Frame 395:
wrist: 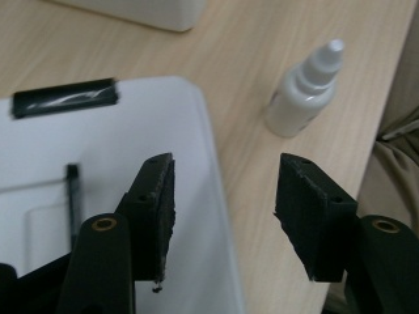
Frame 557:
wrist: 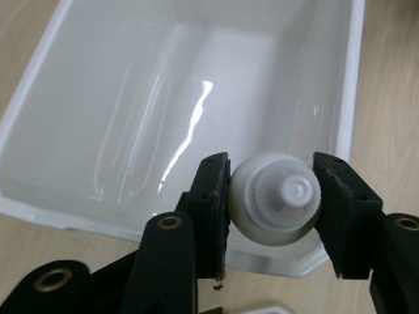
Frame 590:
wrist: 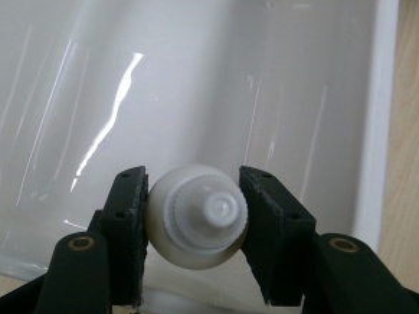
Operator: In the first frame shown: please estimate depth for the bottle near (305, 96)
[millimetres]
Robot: About 155 millimetres from the camera.
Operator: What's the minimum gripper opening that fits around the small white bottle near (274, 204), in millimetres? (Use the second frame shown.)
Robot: Approximately 28 millimetres.
